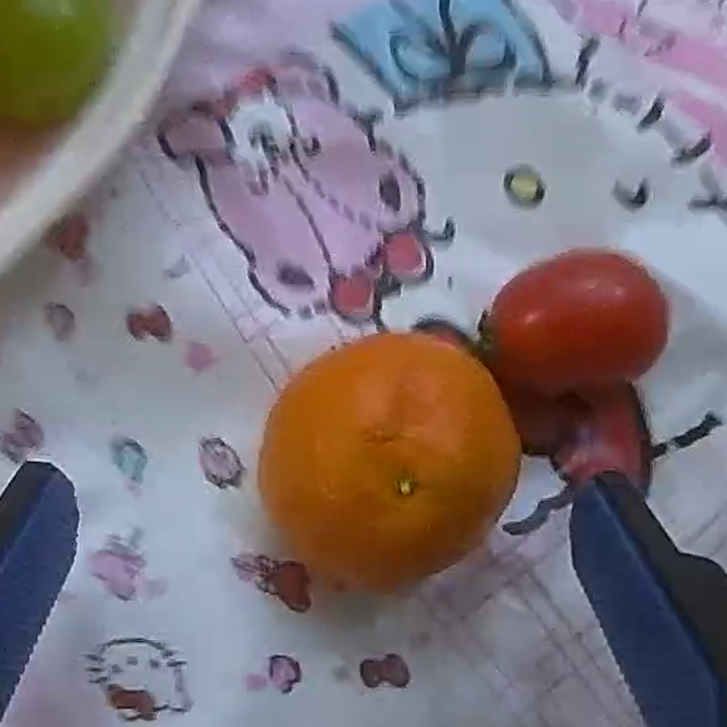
Input: Does dragging the small red tomato at pixel x=575, y=323 leftward take it away from the middle of the image?
Output: no
Input: If a divider were set up midway between the small red tomato at pixel x=575, y=323 and the small orange mandarin at pixel x=389, y=446, which compartment would the small red tomato at pixel x=575, y=323 end up in, from the camera's view: left or right?
Output: right
